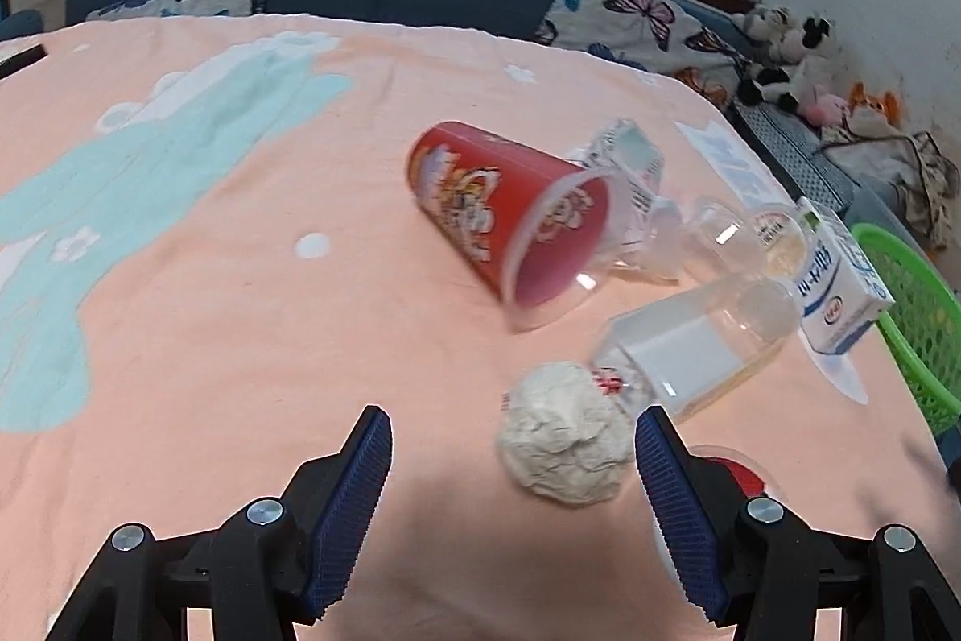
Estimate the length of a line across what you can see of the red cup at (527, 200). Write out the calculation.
Real span ~ 12.1 cm
Opposite edges: (468, 125), (595, 287)
Apparent span = sqrt((595 - 468)**2 + (287 - 125)**2) = 206 px
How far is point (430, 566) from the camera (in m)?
0.165
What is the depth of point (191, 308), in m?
0.214
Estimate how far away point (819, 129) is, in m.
1.119
